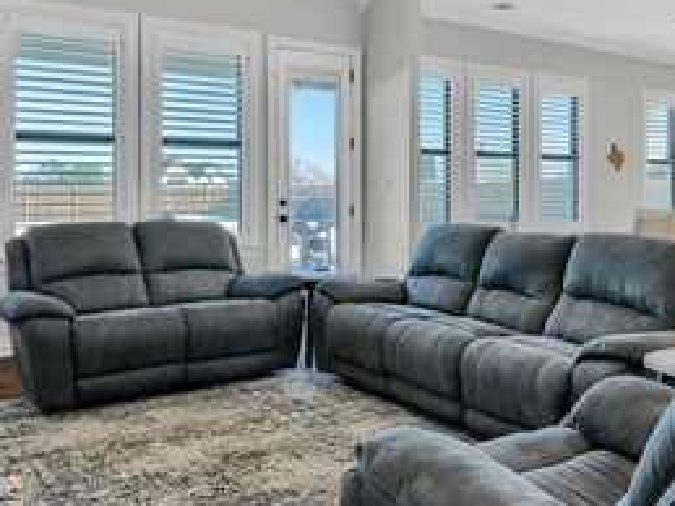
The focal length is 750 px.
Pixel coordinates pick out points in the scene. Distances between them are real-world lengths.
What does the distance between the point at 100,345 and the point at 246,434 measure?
0.96 metres

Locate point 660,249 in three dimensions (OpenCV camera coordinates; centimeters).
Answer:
(150, -3, 347)

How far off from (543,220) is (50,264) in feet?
18.0

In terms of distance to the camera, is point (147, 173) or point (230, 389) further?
point (147, 173)

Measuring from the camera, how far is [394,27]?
6.25m

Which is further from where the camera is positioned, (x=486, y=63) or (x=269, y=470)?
(x=486, y=63)

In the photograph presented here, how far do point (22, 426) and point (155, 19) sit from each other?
3167mm

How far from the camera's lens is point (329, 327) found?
4462 mm

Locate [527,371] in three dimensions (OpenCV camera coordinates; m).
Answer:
(0.81, 0.49, 3.21)

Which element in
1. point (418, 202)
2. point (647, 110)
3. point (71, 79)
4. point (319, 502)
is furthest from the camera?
point (647, 110)

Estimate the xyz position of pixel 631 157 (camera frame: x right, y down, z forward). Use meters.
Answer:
(3.59, -1.18, 9.02)

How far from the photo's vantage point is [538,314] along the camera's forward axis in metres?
3.84

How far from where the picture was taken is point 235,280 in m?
4.91

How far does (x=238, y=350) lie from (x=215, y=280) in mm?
587

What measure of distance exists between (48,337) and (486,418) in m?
2.19

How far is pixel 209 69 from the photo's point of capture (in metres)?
5.89

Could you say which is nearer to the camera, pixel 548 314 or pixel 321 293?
pixel 548 314

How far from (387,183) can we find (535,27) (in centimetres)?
272

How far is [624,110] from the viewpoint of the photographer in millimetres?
8886

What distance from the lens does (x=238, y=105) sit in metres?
6.04

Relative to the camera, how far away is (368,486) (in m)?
1.71

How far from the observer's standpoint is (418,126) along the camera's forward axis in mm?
6254

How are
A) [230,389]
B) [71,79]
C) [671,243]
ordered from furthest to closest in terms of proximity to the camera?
[71,79]
[230,389]
[671,243]
